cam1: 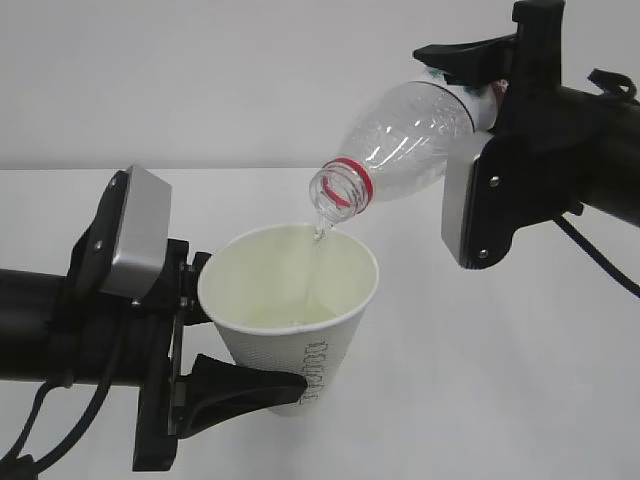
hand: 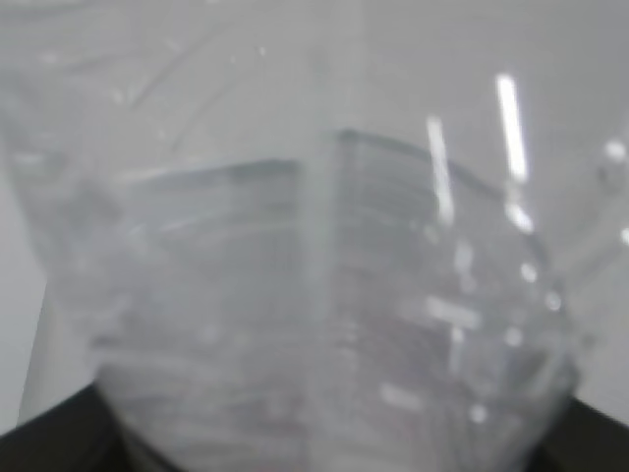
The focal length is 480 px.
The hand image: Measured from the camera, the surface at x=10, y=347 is 39.7 centimetres away.
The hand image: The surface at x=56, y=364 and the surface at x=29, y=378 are 2.4 centimetres apart.
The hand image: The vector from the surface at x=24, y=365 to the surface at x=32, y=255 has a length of 9.4 centimetres.
